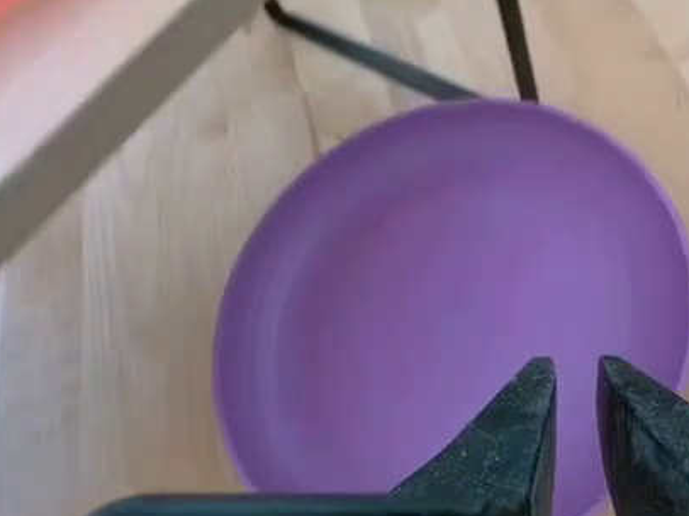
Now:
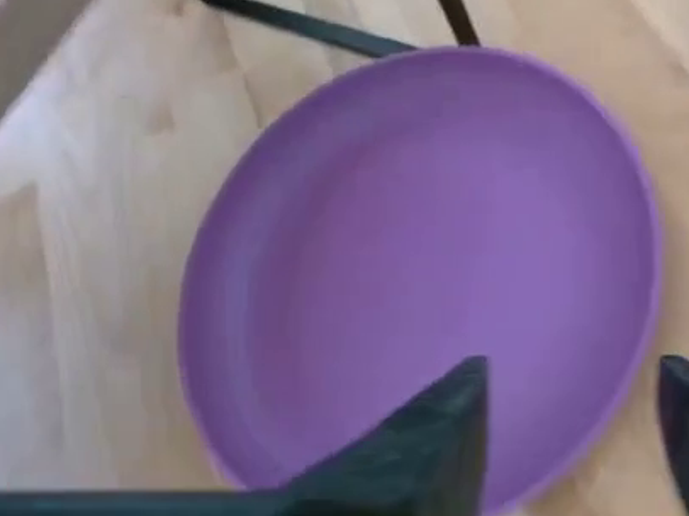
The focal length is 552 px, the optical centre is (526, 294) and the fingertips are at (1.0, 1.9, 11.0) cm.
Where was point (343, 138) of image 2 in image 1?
[396, 172]
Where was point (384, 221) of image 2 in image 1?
[424, 259]
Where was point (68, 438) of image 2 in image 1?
[81, 428]
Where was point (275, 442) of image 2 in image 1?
[294, 454]
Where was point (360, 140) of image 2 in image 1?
[411, 176]
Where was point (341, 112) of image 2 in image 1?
[395, 152]
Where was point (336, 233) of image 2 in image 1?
[376, 265]
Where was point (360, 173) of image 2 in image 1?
[407, 209]
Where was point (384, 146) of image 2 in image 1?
[433, 186]
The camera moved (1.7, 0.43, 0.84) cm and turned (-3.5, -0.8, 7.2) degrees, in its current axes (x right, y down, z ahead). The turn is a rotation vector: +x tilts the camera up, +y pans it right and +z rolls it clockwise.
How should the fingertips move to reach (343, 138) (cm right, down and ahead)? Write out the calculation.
Same point in image 1: (396, 172)
Lens distortion: small
With the camera's turn undone = (396, 172) rotated by (3.5, 0.8, -7.2) degrees = (386, 154)
Parallax in x = 386 − 343 = 43 px
Pixels from centre = 386 − 526 = -140 px
Depth = (focal length × move right − pixels from centre × move ahead) ÷ parallax = (552 × 1.7 − (-140) × 0.84) ÷ 43 = (938.4 − (-117.6)) ÷ 43 = 1056 ÷ 43 = 24.6 cm
Right of the camera = (x − centre x) × depth ÷ focal length = (343 − 526) × 24.6 ÷ 552 = -8.2 cm
Down from the camera = (y − centre y) × depth ÷ focal length = (138 − 294) × 24.6 ÷ 552 = -7.0 cm
From the fingertips = (right, down, depth) − fingertips = (-8.2, -7.0, 24.6) − (1.0, 1.9, 11.0) = (-9.2, -8.9, 13.6) cm
Between the fingers? no
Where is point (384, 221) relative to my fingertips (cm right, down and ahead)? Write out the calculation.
Same point in image 1: (424, 259)
Lens distortion: small
With the camera's turn undone = (424, 259) rotated by (3.5, 0.8, -7.2) degrees = (426, 238)
Parallax in x = 426 − 384 = 42 px
Pixels from centre = 426 − 526 = -100 px
Depth = (focal length × move right − pixels from centre × move ahead) ÷ parallax = (552 × 1.7 − (-100) × 0.84) ÷ 42 = (938.4 − (-84)) ÷ 42 = 1022.4 ÷ 42 = 24.3 cm
Right of the camera = (x − centre x) × depth ÷ focal length = (384 − 526) × 24.3 ÷ 552 = -6.3 cm
Down from the camera = (y − centre y) × depth ÷ focal length = (221 − 294) × 24.3 ÷ 552 = -3.2 cm
From the fingertips = (right, down, depth) − fingertips = (-6.3, -3.2, 24.3) − (1.0, 1.9, 11.0) = (-7.3, -5.1, 13.3) cm
Between the fingers? no
